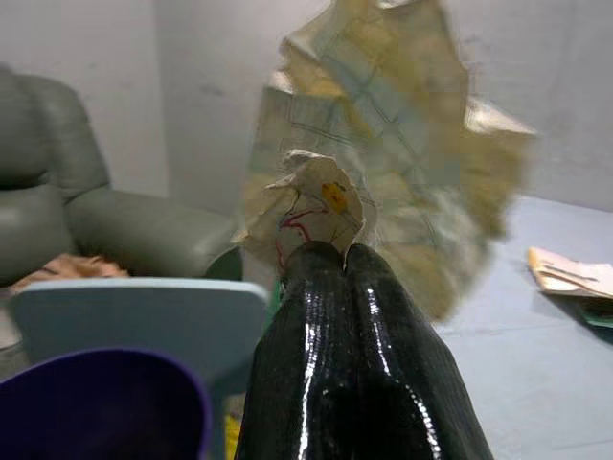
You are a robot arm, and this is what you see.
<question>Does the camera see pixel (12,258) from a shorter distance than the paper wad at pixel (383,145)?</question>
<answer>No</answer>
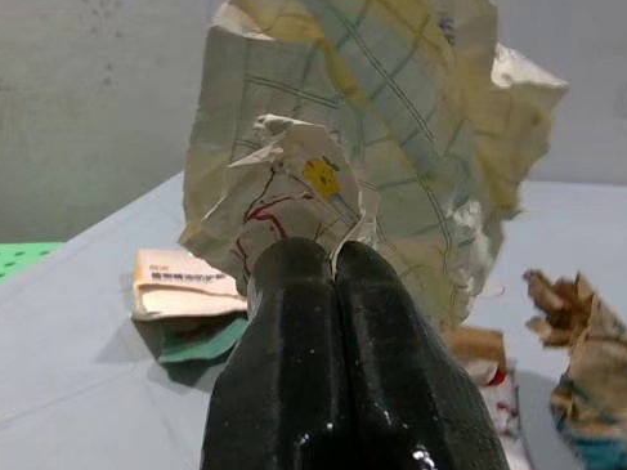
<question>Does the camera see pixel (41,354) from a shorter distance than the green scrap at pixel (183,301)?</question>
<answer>Yes</answer>
